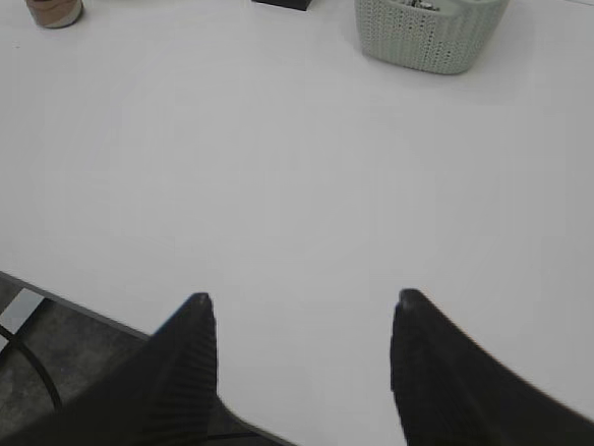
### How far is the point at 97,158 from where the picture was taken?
about 459 millimetres

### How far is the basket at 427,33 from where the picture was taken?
about 476 millimetres

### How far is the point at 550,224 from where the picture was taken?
about 407 millimetres

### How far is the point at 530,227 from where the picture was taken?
about 405 millimetres

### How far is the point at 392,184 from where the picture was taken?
about 434 millimetres

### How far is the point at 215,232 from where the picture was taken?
about 409 millimetres

